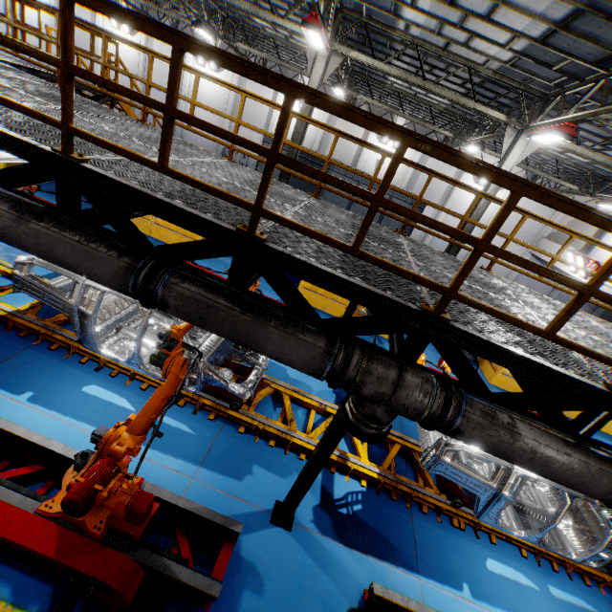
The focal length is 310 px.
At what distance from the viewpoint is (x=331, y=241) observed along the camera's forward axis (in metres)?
2.89

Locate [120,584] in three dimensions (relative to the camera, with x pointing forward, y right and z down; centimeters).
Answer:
(329, -199, 299)

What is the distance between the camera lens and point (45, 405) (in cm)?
510

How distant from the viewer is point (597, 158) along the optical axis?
1057 centimetres

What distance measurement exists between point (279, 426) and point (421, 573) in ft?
10.9

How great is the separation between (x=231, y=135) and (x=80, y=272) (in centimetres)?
192

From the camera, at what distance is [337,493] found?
18.5 ft

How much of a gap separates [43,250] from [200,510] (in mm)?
3807

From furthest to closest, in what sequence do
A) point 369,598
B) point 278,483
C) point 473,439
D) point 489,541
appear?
point 489,541
point 278,483
point 369,598
point 473,439

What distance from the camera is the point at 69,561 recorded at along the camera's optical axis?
3260 mm

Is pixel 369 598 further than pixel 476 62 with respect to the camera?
No

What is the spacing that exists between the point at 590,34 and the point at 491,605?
1137 centimetres

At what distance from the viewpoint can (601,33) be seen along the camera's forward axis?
256 inches

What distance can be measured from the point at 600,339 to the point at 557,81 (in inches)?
343

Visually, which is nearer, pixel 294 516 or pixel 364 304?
pixel 364 304

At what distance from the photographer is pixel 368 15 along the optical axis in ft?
33.2

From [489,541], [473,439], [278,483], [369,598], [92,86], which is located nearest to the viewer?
[473,439]

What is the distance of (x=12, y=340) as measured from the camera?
19.3ft

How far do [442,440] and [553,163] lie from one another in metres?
22.1

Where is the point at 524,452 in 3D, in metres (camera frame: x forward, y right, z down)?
(2.82, 2.01, 1.35)

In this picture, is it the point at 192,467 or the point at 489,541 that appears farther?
the point at 489,541

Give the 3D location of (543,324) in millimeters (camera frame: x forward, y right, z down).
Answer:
(4336, 3367, 264)

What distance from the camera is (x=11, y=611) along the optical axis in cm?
324
